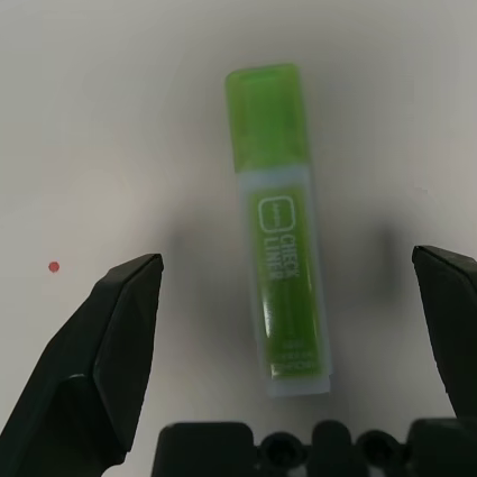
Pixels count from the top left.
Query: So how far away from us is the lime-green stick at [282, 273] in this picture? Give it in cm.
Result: Its depth is about 14.2cm.
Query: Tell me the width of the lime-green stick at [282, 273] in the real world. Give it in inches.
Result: I'd estimate 0.8in.
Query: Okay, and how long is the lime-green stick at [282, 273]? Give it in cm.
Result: It measures roughly 10.6cm.
